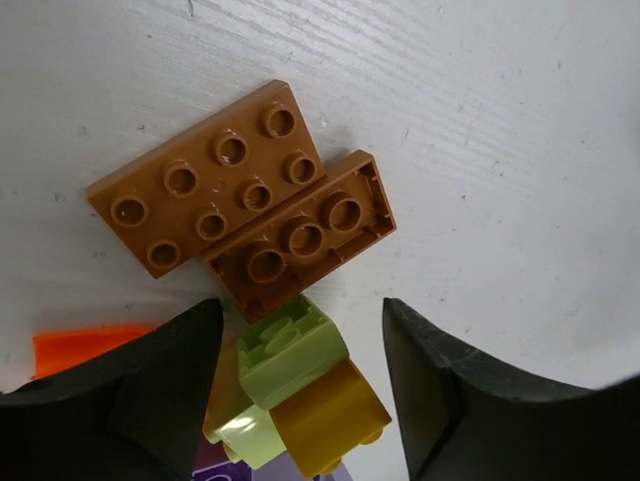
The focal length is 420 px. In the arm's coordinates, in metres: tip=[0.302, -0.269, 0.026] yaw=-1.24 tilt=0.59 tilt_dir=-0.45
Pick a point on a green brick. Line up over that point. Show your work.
Green brick: at (293, 346)
Spot straight below the gripper: (298, 306)
Error right in the picture ≈ -0.012 m
Error up in the picture ≈ 0.003 m
Picture right, in the arm's axes = (cos(yaw), sin(yaw)) = (cos(-1.24), sin(-1.24)) = (0.325, -0.946)
Picture up, in the arm's axes = (-sin(yaw), cos(yaw)) = (0.946, 0.325)
Move = error right · picture right + error up · picture up = -0.012 · (0.325, -0.946) + 0.003 · (0.946, 0.325) = (-0.001, 0.012) m
Goal = tip + move = (0.302, -0.269) + (-0.001, 0.012) = (0.301, -0.257) m
Length of the move = √((-0.001)² + 0.012²) = 0.012 m
Lined up before the move (within 0.02 m)? 0.012 < 0.02, so yes
